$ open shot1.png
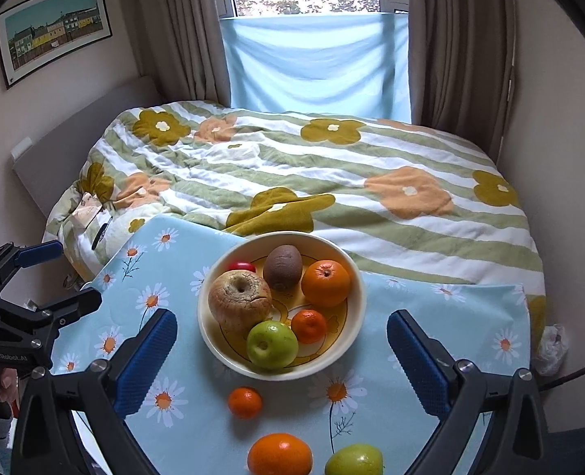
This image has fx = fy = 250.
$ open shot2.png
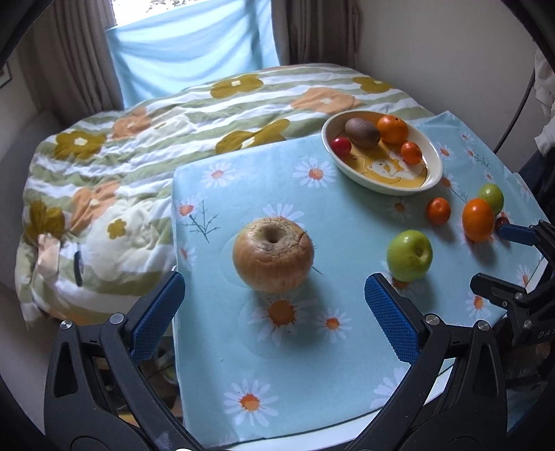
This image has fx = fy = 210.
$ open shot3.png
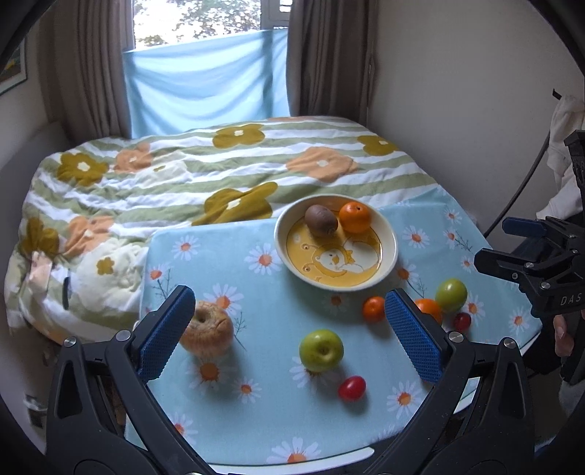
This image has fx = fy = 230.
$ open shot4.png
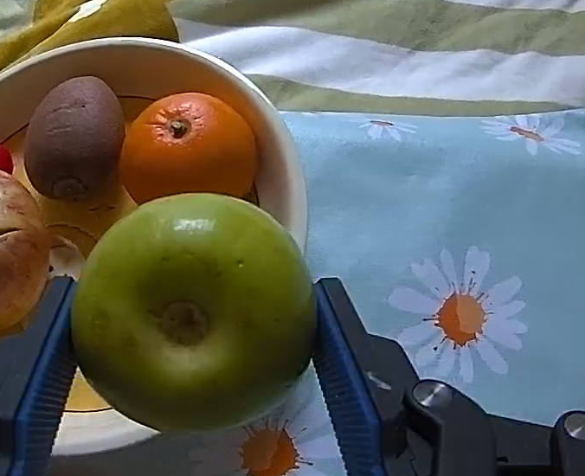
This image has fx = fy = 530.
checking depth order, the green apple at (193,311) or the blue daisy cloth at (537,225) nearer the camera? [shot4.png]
The green apple, I think.
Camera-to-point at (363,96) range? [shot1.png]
Depth: 124.6 centimetres.
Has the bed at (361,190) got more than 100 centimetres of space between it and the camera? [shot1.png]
No
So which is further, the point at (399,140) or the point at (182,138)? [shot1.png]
I think the point at (182,138).
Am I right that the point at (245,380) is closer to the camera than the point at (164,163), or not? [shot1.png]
Yes
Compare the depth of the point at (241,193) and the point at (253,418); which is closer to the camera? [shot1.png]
The point at (253,418), I think.
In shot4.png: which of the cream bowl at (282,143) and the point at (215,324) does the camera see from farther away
The cream bowl at (282,143), it's more distant.
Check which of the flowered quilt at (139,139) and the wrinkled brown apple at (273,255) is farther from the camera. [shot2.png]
It's the flowered quilt.
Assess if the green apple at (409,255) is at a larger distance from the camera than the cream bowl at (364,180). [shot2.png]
No
